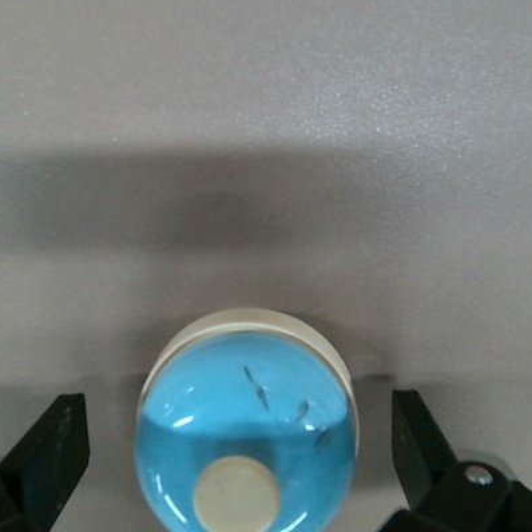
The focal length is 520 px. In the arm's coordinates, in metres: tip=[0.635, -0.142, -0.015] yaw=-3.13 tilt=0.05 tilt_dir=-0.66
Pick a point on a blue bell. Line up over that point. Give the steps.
Blue bell: at (247, 433)
Spot straight below the gripper: (239, 401)
Offset right in the image ~ 0.007 m
Offset up in the image ~ 0.012 m (as if seen from straight overhead; perspective puts the point's pixel below the landing spot)
Image right, in the arm's axes = (cos(yaw), sin(yaw)) = (cos(-3.13), sin(-3.13)) = (-1.000, -0.012)
Image up, in the arm's axes = (-sin(yaw), cos(yaw)) = (0.012, -1.000)
Move = offset right * image right + offset up * image up = 0.007 * (-1.000, -0.012) + 0.012 * (0.012, -1.000) = (-0.007, -0.012) m
New position = tip + move = (0.635, -0.142) + (-0.007, -0.012) = (0.628, -0.154) m
Length of the move = sqrt((-0.007)**2 + (-0.012)**2) = 0.014 m
Already lined up (within 0.02 m)? 0.014 < 0.02, so yes
